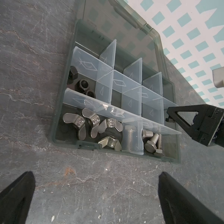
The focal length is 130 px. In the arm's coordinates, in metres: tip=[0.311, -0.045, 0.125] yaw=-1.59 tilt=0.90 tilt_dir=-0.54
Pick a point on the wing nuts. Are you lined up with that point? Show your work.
Wing nuts: pixel (94, 120)
Where the gripper would land if lowered straight down: (51, 163)
Offset right in the image ≈ 0.063 m
Offset up in the image ≈ 0.065 m
Image right, in the arm's axes = (cos(yaw), sin(yaw)) = (cos(-1.59), sin(-1.59)) = (-0.019, -1.000)
Image up, in the arm's axes = (-sin(yaw), cos(yaw)) = (1.000, -0.019)
Move = offset right · image right + offset up · image up = 0.063 · (-0.019, -1.000) + 0.065 · (1.000, -0.019) = (0.064, -0.064) m
Goal = tip + move = (0.311, -0.045) + (0.064, -0.064) = (0.375, -0.109) m
Distance to move = √(0.064² + (-0.064)²) = 0.091 m
Lined up (within 0.02 m)? 0.091 ≥ 0.02, so no
